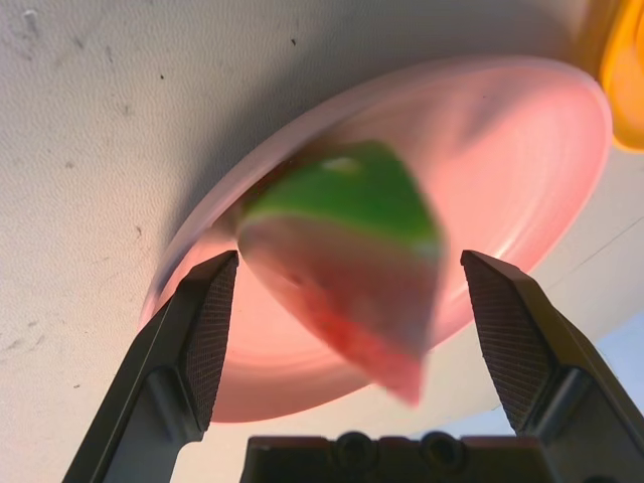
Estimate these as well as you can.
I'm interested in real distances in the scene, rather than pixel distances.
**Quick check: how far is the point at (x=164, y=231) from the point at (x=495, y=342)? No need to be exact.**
10 cm

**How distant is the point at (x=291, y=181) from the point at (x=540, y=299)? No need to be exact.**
7 cm

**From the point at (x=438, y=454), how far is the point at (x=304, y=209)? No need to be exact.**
7 cm

